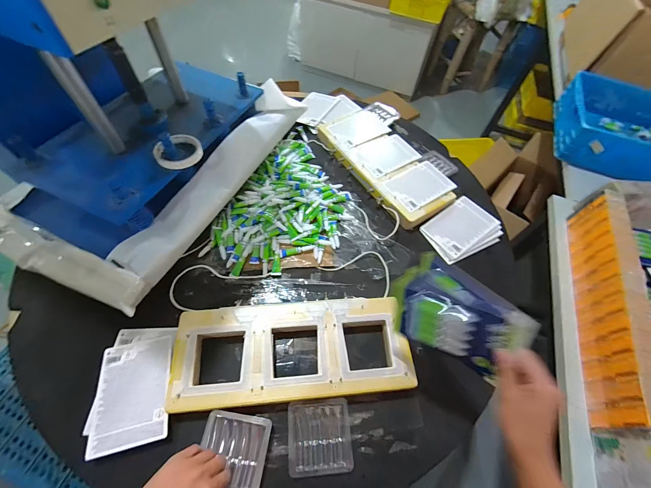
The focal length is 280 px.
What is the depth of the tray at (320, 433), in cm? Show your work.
Opposite edges: (321, 400), (321, 475)
Real size ≈ 12.8 cm
Apparent size = 475 - 400 = 75 px
Depth = focal length * real size / apparent size = 280 * 12.8 / 75 = 47.8 cm
